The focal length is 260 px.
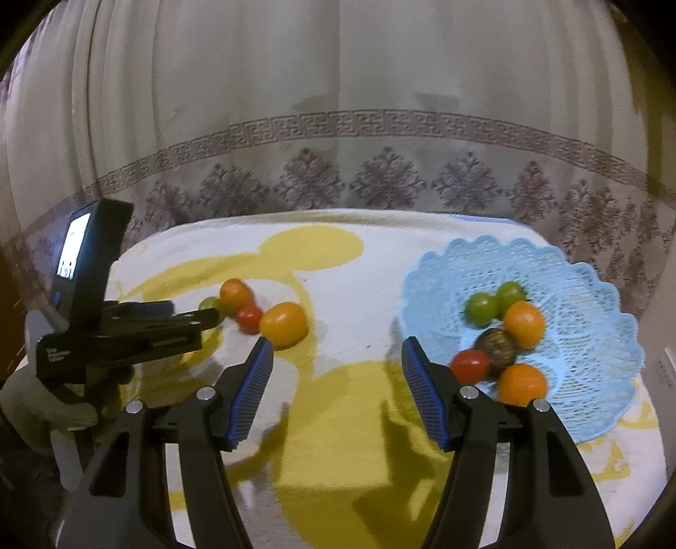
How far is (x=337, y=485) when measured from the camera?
0.120 meters

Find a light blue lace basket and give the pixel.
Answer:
[549, 270]

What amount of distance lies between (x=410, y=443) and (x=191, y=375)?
7.31 inches

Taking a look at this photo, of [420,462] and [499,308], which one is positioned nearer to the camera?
[420,462]

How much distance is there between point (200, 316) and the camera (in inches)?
7.96

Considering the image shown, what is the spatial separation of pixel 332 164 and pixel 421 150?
167mm

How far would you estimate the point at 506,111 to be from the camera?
32.3 centimetres

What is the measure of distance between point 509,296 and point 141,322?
0.932 feet

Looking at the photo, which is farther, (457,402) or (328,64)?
(328,64)

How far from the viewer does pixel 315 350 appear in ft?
0.703

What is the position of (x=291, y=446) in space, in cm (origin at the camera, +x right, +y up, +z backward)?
(-3.0, -11.2, -14.4)

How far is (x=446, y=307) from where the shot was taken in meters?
0.214

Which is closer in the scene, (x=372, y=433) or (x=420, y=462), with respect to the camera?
(x=420, y=462)

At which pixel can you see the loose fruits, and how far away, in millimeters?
(282, 324), 207 millimeters

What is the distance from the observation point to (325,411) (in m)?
0.166

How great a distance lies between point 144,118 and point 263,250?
0.444 meters

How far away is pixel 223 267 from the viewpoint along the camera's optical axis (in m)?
0.325

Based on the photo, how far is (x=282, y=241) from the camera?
14.95 inches

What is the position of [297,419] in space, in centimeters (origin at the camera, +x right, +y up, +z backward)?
(-2.7, -10.0, -16.2)
